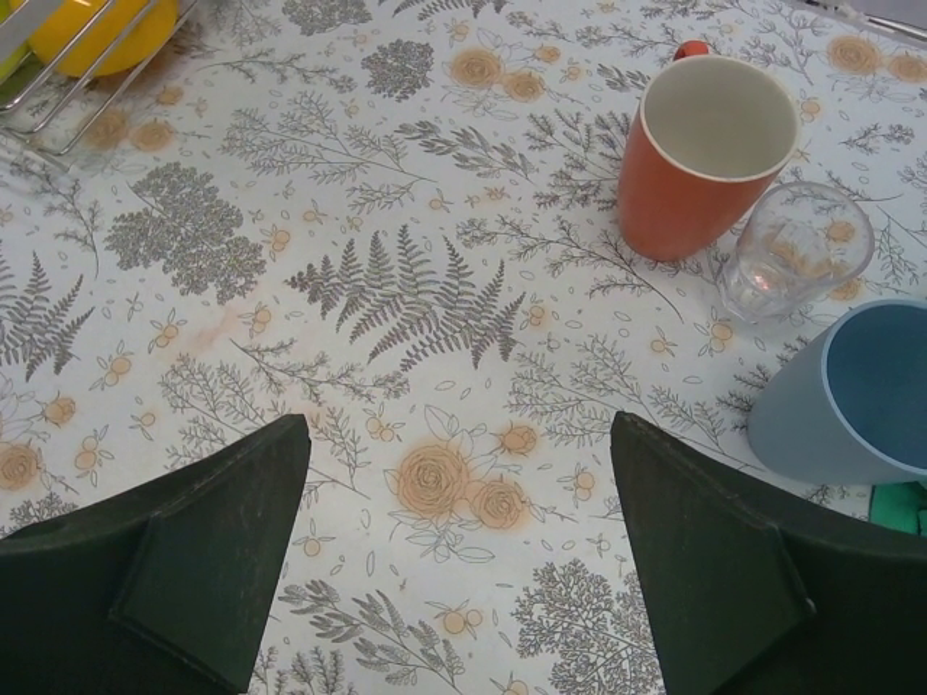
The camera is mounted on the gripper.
how much distance between gripper fingers and the blue cup at (837, 419)
178 millimeters
how far from the orange mug at (716, 129) are the gripper tips right now
272 millimeters
Robot self-check: advance 40 millimeters in gripper direction; still short of the green cloth at (900, 506)? (yes/no)
Yes
can u tell if the green cloth at (900, 506) is left or right of gripper
Right
